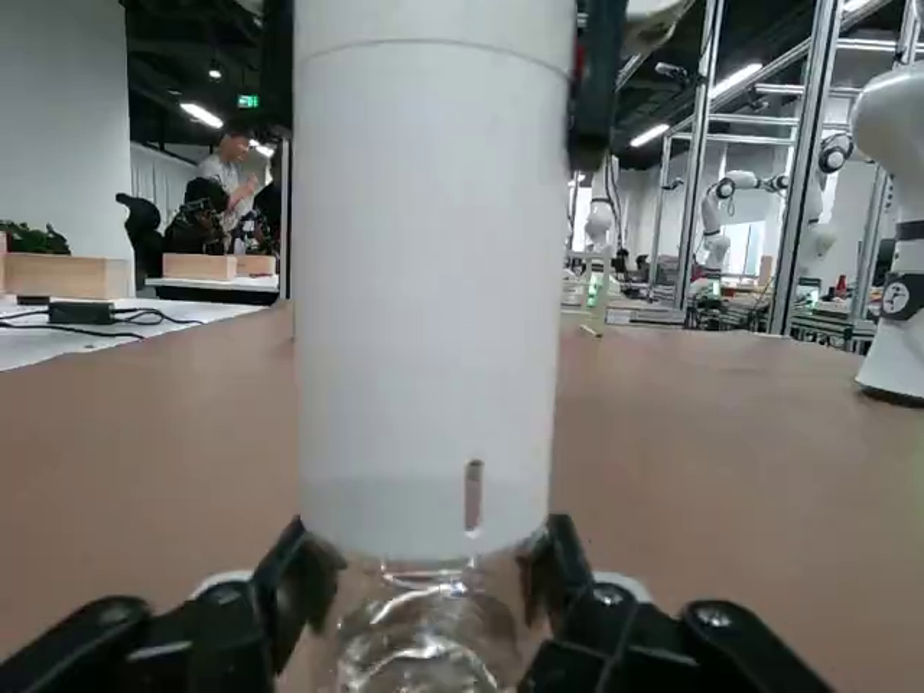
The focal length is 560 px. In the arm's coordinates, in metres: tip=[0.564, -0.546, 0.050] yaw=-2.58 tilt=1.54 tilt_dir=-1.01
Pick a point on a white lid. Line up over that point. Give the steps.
White lid: pixel (429, 290)
Spot straight below the gripper: below the image
Gap right in the image: about -0.001 m
Gap up in the image: about -0.039 m (measured parallel to the ground, though from here the point appears above the landing spot)
Image right, in the arm's axes = (cos(yaw), sin(yaw)) = (cos(-2.58), sin(-2.58)) = (-0.846, -0.533)
Image up, in the arm's axes = (-sin(yaw), cos(yaw)) = (0.533, -0.846)
Move = gap right * image right + gap up * image up = -0.001 * (-0.846, -0.533) + (-0.039) * (0.533, -0.846) = (-0.020, 0.034) m
New position = tip + move = (0.564, -0.546) + (-0.020, 0.034) = (0.544, -0.512) m
Length of the move = sqrt((-0.020)^2 + 0.034^2) = 0.039 m
Lined up before the move (within 0.02 m)? 0.039 >= 0.02, so no
